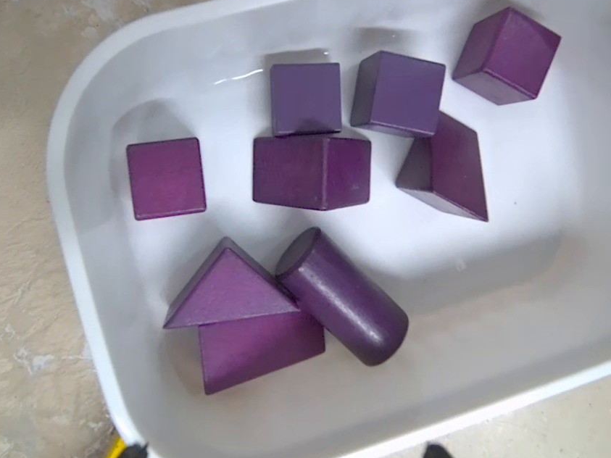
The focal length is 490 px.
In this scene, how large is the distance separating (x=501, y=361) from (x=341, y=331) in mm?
69

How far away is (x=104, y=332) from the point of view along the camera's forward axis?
0.166 meters

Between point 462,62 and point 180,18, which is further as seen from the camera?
point 462,62

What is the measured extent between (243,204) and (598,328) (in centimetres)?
16.5

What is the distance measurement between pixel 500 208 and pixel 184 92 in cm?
16.8

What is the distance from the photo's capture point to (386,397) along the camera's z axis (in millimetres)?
209

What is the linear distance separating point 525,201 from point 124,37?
20.7 cm

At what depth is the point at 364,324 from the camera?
216 mm

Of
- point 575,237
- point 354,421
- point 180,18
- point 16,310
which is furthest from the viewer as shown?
point 575,237

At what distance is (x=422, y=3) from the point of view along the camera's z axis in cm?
20.8

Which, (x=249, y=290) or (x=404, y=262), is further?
(x=404, y=262)

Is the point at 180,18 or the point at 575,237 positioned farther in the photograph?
the point at 575,237

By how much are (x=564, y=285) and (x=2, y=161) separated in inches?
10.70

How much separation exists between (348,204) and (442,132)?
0.054 meters

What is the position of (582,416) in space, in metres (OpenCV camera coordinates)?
(0.152, 0.095, 0.283)

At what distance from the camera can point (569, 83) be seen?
24.7 centimetres

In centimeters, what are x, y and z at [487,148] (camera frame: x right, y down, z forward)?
(9.2, -4.0, 25.0)

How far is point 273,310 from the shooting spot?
0.208m

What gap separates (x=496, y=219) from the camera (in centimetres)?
25.5

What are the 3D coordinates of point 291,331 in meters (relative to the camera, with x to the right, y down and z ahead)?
(-0.007, 0.044, 0.231)

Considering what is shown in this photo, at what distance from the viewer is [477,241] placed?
25.5cm

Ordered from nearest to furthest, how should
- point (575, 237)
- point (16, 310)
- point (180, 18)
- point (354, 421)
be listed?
1. point (180, 18)
2. point (354, 421)
3. point (16, 310)
4. point (575, 237)

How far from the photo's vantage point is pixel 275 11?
167 mm
